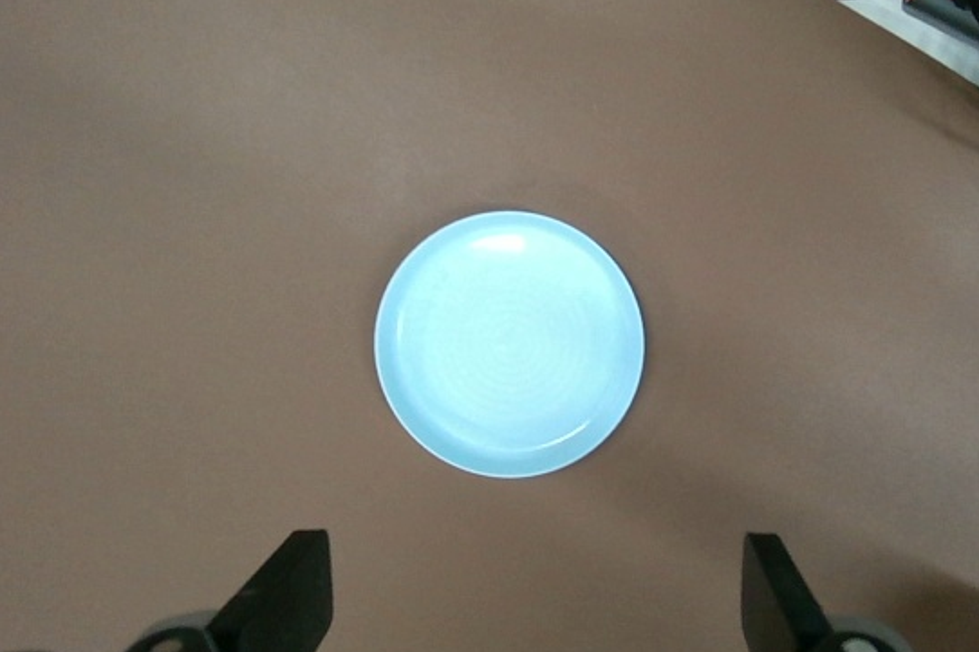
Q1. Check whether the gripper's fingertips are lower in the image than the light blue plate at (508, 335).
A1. Yes.

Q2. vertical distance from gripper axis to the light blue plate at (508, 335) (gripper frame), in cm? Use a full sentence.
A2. On the wrist cam picture, the light blue plate at (508, 335) is away from where the fingers aim, vertically, by 1.4 cm up.

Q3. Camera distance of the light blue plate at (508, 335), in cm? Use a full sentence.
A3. In this image, the depth of the light blue plate at (508, 335) is roughly 49.5 cm.

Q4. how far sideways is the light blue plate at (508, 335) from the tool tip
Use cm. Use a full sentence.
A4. The left-right offset of the light blue plate at (508, 335) with respect to the end effector is 4.1 cm left.

